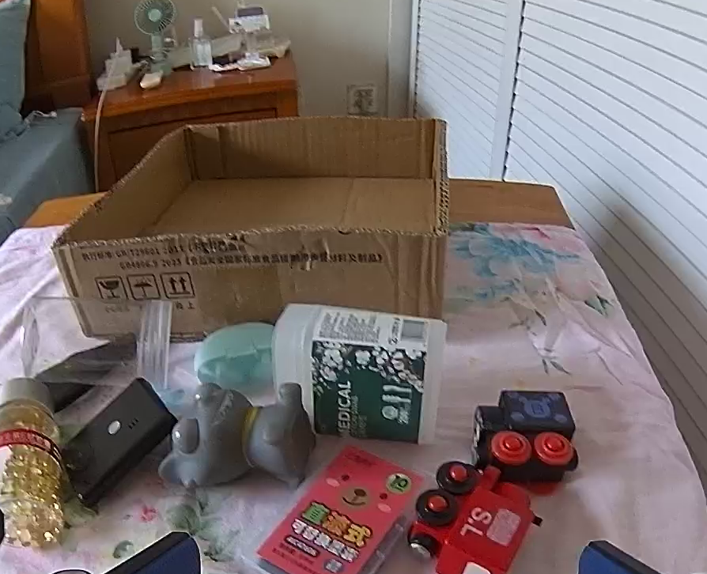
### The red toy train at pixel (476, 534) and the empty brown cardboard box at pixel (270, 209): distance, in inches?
Approx. 14.3 inches.

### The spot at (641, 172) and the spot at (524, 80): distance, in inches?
Approx. 12.8 inches.

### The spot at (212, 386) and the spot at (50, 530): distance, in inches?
Approx. 4.5 inches.

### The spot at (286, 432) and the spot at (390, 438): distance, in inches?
Approx. 2.3 inches.

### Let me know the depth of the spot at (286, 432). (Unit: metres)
Approx. 0.262 metres.

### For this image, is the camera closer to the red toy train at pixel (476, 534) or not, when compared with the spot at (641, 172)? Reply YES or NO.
YES.

